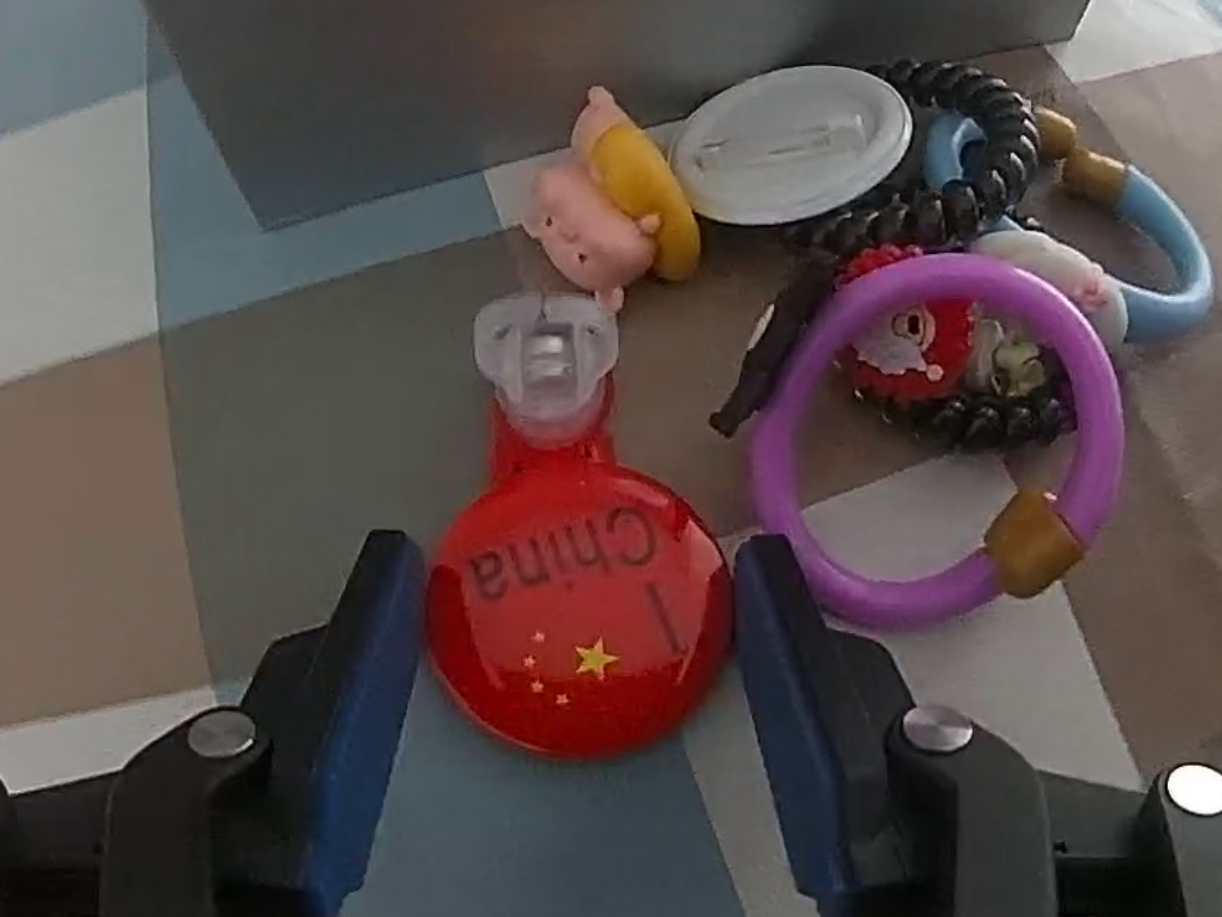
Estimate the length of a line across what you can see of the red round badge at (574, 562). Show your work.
Real size ~ 6.3 cm
Opposite edges: (564, 293), (582, 760)
Size in pixels = sqrt((582 - 564)**2 + (760 - 293)**2) = 467 px
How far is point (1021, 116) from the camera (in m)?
0.136
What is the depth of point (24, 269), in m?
0.154
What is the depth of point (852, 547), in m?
0.128
